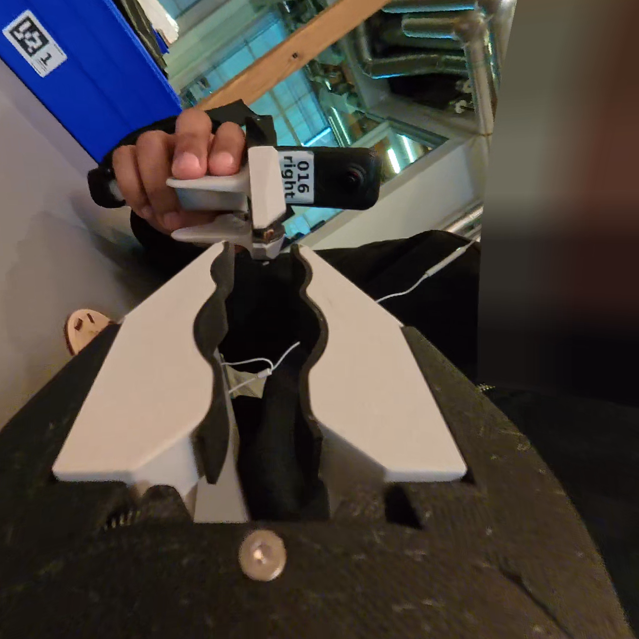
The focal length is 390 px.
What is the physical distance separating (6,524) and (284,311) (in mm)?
356

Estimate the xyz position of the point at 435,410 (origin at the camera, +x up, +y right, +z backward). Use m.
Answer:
(-0.017, 0.021, -0.079)

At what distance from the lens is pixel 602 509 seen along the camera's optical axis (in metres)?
0.25

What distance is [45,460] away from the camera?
0.06 metres

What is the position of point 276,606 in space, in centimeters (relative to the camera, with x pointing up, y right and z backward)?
(-3.3, -0.6, -4.8)

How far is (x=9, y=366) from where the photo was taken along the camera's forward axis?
5.44 inches

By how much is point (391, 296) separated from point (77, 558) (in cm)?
34.6

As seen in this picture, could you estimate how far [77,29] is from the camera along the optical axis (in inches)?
11.38

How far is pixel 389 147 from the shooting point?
13.842 feet

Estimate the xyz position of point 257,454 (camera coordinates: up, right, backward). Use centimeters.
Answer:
(-9.0, -4.4, -27.1)

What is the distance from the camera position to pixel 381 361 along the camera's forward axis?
8.9cm

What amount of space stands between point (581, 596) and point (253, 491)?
0.22m

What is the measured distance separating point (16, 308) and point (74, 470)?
0.14 meters

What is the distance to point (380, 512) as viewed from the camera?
62mm

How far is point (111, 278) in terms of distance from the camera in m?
0.26

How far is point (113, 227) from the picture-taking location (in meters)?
0.31
